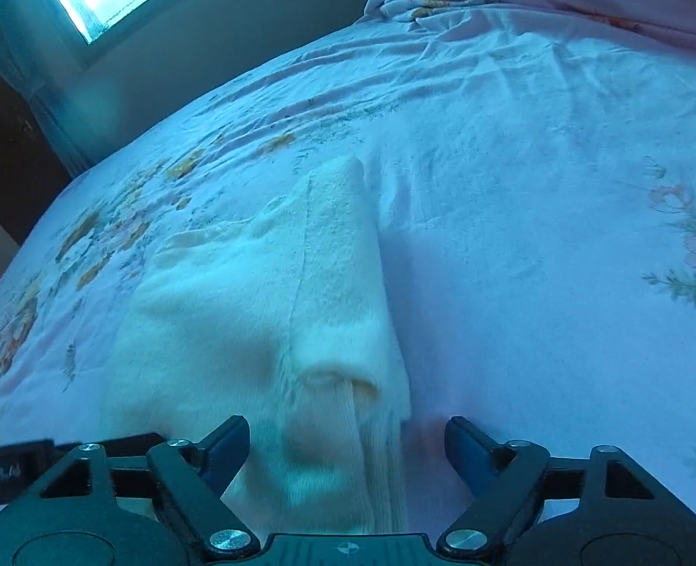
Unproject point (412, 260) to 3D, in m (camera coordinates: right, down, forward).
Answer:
(0.036, -0.013, 0.223)

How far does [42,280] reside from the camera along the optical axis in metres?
0.554

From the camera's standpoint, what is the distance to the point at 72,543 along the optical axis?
42mm

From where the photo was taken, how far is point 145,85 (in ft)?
5.165

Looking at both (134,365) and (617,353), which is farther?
(134,365)

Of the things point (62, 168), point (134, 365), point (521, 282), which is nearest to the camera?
point (521, 282)

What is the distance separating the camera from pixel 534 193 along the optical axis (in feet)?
0.732

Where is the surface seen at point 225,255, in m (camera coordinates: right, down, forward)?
(-0.081, -0.019, 0.260)

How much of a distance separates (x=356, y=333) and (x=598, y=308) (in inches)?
4.37

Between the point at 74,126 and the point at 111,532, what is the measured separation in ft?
7.196

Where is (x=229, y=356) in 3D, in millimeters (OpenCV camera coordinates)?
(-56, 34, 184)

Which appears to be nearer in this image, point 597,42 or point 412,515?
point 412,515

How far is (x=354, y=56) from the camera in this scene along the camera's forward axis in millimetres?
599

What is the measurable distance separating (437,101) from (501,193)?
16.9 cm

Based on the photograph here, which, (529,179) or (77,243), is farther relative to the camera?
(77,243)

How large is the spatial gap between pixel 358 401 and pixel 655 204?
204 mm

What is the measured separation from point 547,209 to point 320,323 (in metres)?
0.148

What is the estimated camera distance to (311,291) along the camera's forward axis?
0.180m

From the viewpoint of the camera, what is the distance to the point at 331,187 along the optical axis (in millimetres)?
234

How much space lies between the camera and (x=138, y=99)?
1612mm

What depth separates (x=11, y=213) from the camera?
1.937 meters

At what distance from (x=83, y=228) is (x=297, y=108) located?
45.4cm

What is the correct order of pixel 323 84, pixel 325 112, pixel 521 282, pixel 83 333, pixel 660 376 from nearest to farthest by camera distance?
pixel 660 376
pixel 521 282
pixel 83 333
pixel 325 112
pixel 323 84
